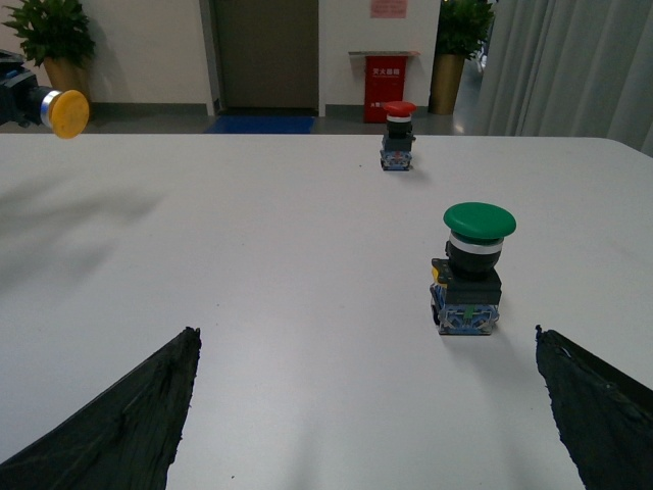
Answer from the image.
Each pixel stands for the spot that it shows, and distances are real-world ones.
spatial distance the spot at column 338, row 347 to the spot at column 493, row 118 ... 173.5 cm
spatial distance the spot at column 489, row 381 to the spot at column 185, row 451 ... 15.9 cm
spatial distance the spot at column 415, row 147 to the spot at column 363, row 228 ... 24.9 cm
the spot at column 493, row 118 range from camera ... 170.8 cm
sensor-to-spot at column 338, row 347 distance ... 24.2 cm
the spot at column 415, row 147 depth estimate ... 56.7 cm
the spot at column 489, row 381 z-depth ... 22.1 cm
